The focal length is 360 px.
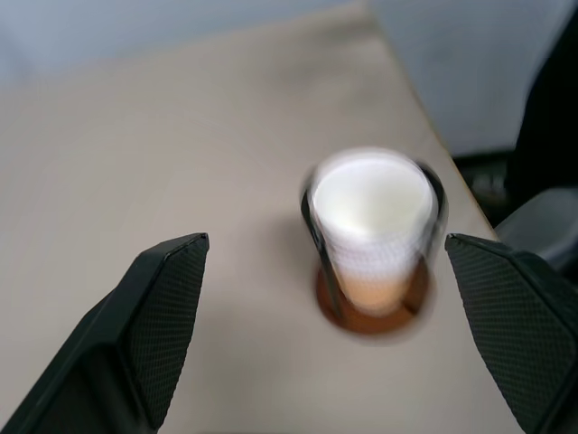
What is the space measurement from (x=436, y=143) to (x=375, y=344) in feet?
0.799

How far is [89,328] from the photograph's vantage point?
0.060m

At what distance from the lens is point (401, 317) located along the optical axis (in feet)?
0.957

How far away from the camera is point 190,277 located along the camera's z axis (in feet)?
0.291

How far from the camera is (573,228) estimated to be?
415mm

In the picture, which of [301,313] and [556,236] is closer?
[301,313]

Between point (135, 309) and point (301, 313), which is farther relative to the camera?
point (301, 313)

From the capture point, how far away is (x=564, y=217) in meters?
0.427

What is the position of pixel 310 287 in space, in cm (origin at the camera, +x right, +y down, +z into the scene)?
(1.9, 6.3, 32.3)

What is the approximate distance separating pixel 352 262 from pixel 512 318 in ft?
0.523

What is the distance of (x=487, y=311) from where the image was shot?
0.275 ft

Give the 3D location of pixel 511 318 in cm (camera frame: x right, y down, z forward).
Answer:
(4.7, 2.1, 7.4)

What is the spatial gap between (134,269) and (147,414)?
0.028 m

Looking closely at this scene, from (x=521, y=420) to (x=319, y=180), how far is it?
0.615 ft

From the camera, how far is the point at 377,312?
29.7cm

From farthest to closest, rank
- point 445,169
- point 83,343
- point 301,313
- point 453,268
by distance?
point 445,169
point 301,313
point 453,268
point 83,343

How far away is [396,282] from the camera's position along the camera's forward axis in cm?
25.6

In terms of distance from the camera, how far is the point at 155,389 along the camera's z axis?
0.224ft

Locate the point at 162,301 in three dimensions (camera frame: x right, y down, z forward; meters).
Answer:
(-0.025, 0.017, 0.071)

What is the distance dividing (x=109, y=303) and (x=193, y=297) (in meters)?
0.029

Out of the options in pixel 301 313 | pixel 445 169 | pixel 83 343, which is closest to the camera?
pixel 83 343

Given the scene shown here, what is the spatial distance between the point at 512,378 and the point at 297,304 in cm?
24.8
